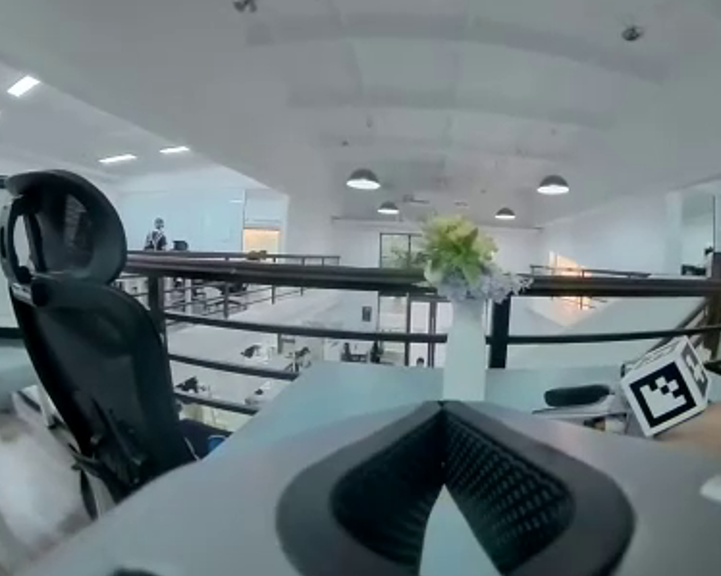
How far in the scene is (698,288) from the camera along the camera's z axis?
0.714m

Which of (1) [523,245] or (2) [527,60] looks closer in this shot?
(2) [527,60]

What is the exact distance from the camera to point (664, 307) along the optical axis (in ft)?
6.462

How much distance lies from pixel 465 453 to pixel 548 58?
13.795 feet

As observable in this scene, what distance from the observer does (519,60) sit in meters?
2.593

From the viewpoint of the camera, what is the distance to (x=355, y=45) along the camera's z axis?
9.740 feet

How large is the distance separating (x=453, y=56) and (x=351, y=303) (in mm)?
5937

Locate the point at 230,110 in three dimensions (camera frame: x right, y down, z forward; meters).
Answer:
(-1.761, -2.190, 3.360)

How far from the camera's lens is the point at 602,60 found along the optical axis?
2058 millimetres

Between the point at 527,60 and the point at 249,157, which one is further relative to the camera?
the point at 249,157

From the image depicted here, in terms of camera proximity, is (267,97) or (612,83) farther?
(267,97)

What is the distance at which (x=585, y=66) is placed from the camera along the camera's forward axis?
226.6 cm

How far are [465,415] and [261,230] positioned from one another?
5.899 m

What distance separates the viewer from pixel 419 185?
5.963m

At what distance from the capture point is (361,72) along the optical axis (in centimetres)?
352.3

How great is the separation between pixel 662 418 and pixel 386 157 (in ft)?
19.366

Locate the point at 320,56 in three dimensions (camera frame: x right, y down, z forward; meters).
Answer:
(-0.670, -2.981, 3.243)
